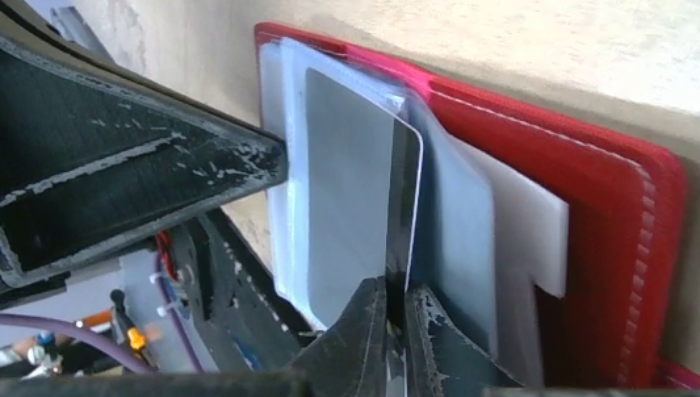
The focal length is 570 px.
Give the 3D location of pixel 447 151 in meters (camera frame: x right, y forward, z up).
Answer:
(0.021, 0.119, 0.010)

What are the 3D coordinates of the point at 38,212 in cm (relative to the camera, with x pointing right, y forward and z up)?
(-8.7, 16.9, -0.4)

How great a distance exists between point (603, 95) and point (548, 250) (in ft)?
0.099

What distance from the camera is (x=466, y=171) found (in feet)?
0.376

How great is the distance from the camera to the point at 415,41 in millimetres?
132

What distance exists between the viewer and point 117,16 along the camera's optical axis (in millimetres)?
393

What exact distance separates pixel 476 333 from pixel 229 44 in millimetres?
164

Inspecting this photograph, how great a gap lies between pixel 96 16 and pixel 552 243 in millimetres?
451

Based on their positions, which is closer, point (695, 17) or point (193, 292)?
point (695, 17)

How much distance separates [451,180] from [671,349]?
5.3cm

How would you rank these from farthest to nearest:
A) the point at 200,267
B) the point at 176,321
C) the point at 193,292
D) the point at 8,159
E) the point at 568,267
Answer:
the point at 176,321, the point at 193,292, the point at 200,267, the point at 8,159, the point at 568,267

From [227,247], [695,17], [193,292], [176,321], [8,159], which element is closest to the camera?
[695,17]

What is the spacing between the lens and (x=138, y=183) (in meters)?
0.174

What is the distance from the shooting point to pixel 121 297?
77.4 cm

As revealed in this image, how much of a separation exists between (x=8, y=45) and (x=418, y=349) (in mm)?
130

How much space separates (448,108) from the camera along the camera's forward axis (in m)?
0.123

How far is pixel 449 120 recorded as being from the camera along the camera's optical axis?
0.124 metres

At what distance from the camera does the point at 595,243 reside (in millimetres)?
99

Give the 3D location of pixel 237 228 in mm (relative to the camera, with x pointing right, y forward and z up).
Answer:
(-61, 323, -16)

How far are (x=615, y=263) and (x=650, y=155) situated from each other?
0.022m

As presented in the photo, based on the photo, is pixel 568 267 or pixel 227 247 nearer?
pixel 568 267

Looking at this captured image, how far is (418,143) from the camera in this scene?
125 mm

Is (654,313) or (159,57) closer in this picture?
(654,313)
